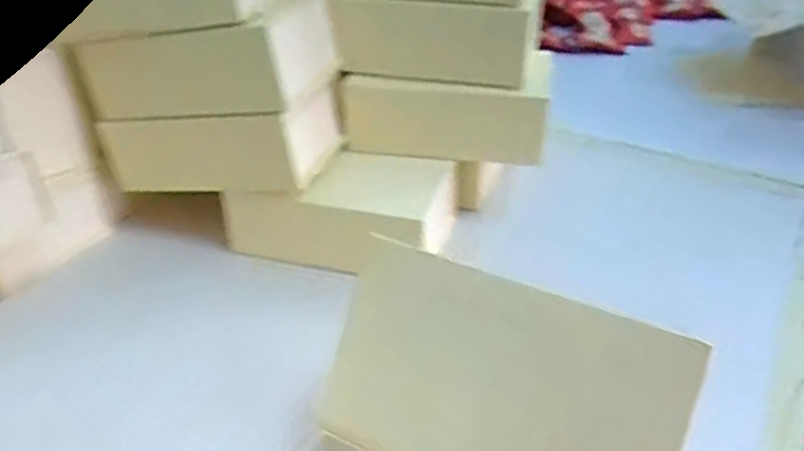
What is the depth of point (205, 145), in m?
0.51
